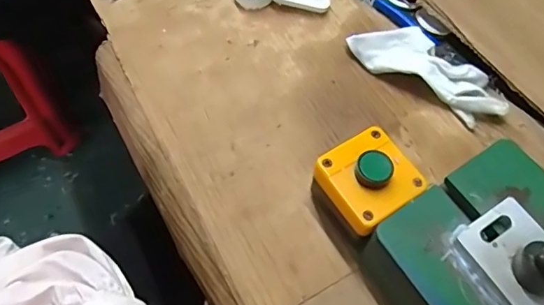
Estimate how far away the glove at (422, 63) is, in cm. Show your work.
Edge pixels: (355, 34), (503, 116)
True span ≈ 17.4 cm
Apparent span = √((503 − 355)² + (116 − 34)²) = 169 px
Focal length ≈ 490 px
Depth = focal length × true span ÷ apparent span = 490 × 17.4 ÷ 169 = 50.4 cm
